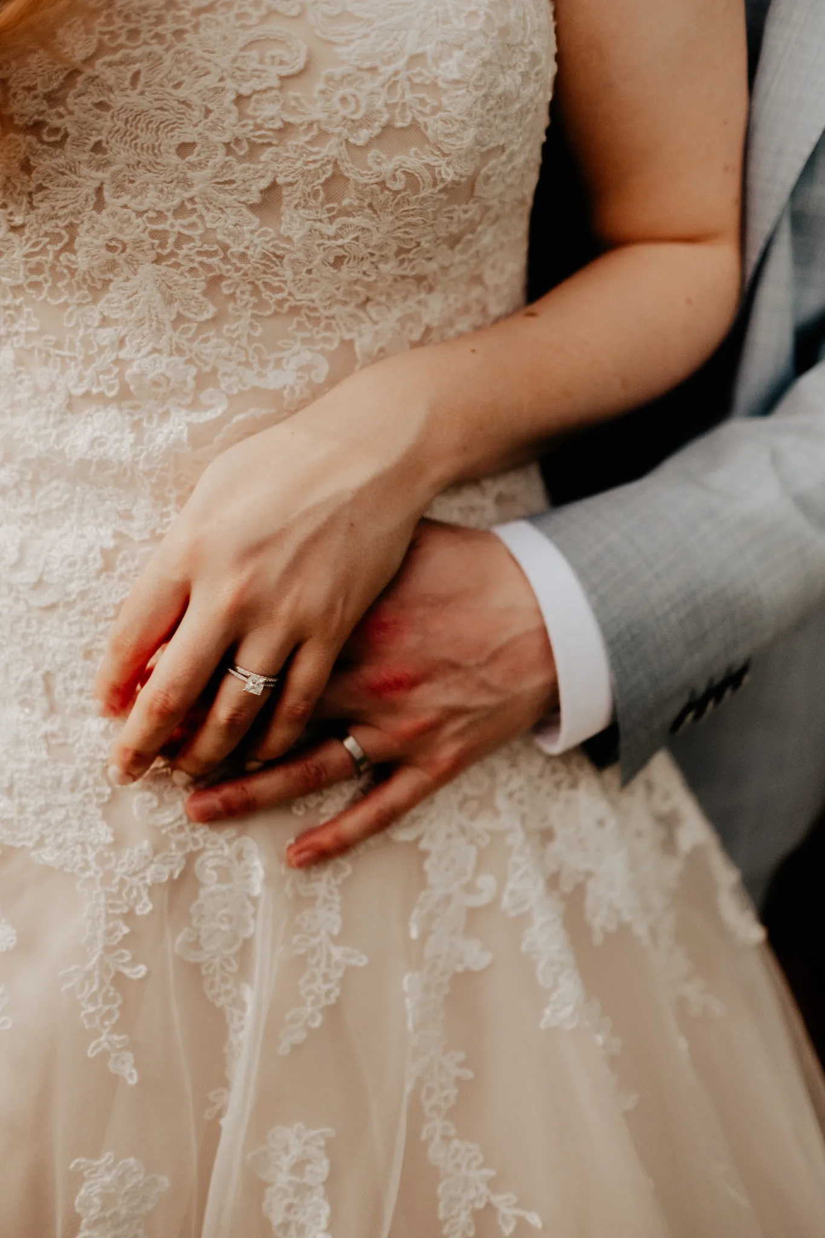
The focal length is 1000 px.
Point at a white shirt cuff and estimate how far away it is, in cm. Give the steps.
Location: (564, 639)
Endpoints: (524, 520), (589, 738)
Span in pixels = sqrt((589 - 524)**2 + (738 - 520)**2) = 227 px
Physical span ~ 7.8 cm
Depth = focal length * physical span / span in pixels = 1000 * 7.8 / 227 = 34.4 cm
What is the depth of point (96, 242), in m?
0.302
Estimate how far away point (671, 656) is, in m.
0.346
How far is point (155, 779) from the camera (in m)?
0.318
